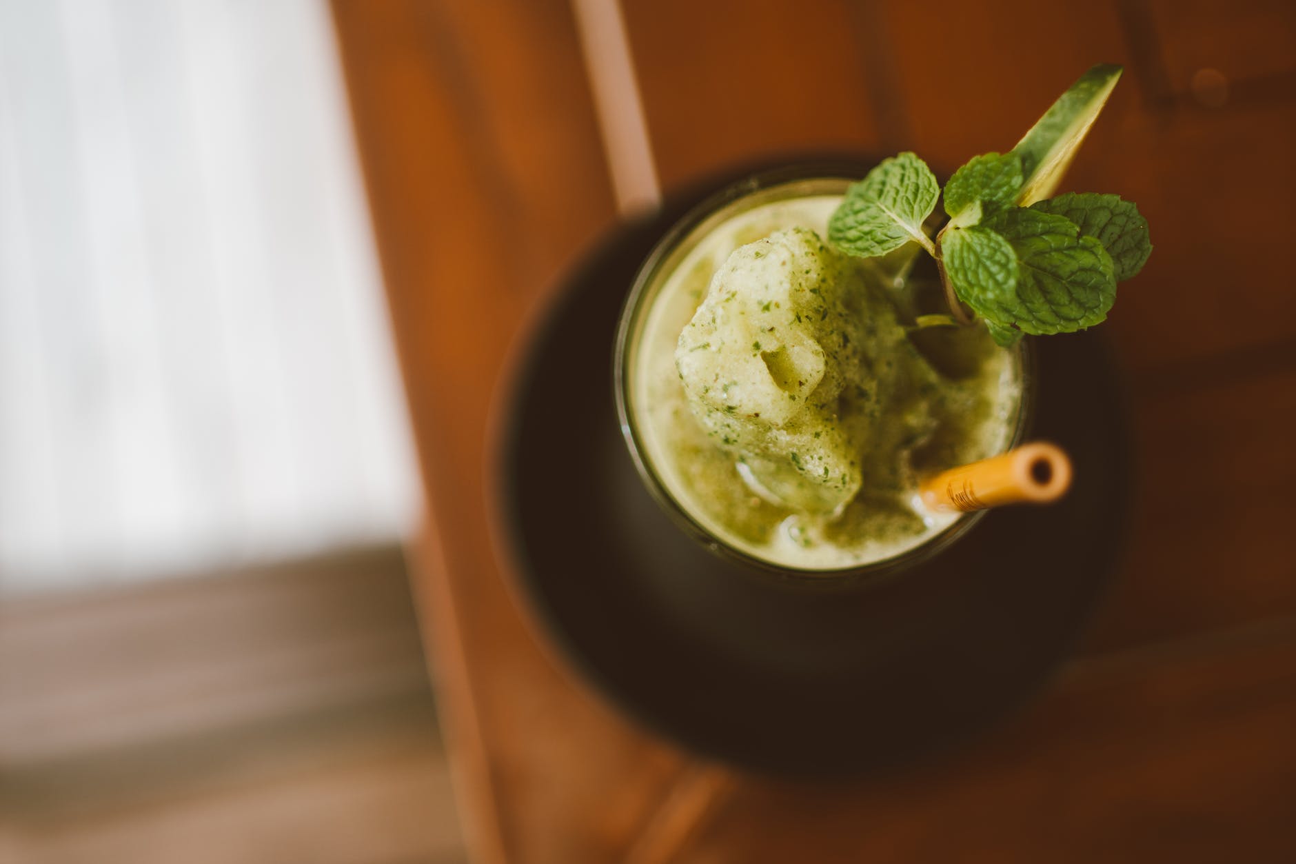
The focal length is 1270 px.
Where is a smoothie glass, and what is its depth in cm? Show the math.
Position in the image: (640, 353)
Opposite edges: (668, 232), (889, 571)
Apparent size = √((889 - 668)² + (571 - 232)²) = 405 px
Physical size ≈ 8.4 cm
Distance = focal length × physical size / apparent size = 1270 × 8.4 / 405 = 26.3 cm
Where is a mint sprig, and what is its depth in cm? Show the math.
Position in the image: (1004, 234)
Opposite edges: (831, 218), (1147, 231)
Apparent size = √((1147 - 831)² + (231 - 218)²) = 316 px
Physical size ≈ 5.7 cm
Distance = focal length × physical size / apparent size = 1270 × 5.7 / 316 = 22.9 cm
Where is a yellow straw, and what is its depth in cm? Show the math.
Position in the image: (1002, 480)
Opposite edges: (922, 496), (1069, 466)
Apparent size = √((1069 - 922)² + (496 - 466)²) = 150 px
Physical size ≈ 2.5 cm
Distance = focal length × physical size / apparent size = 1270 × 2.5 / 150 = 21.2 cm
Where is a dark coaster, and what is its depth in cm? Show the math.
Position in the image: (775, 629)
Opposite edges: (506, 505), (1076, 629)
Apparent size = √((1076 - 506)² + (629 - 505)²) = 583 px
Physical size ≈ 14.3 cm
Distance = focal length × physical size / apparent size = 1270 × 14.3 / 583 = 31.2 cm
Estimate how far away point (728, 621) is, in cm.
31.3
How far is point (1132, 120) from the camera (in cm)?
32.6
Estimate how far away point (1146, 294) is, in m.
0.33
